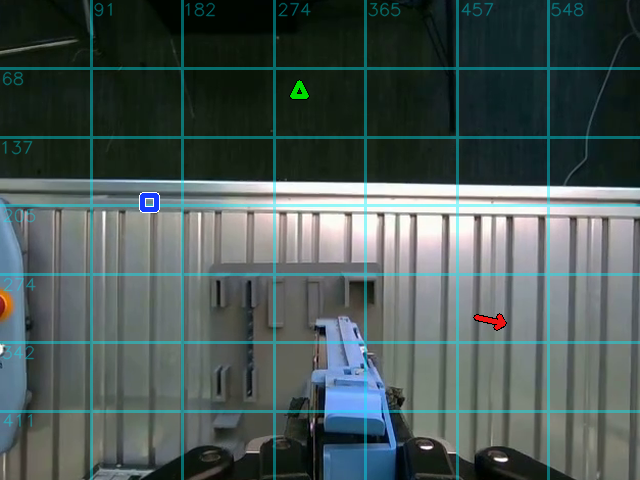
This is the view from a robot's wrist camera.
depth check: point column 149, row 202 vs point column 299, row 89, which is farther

point column 299, row 89

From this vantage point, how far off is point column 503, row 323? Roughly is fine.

49 cm

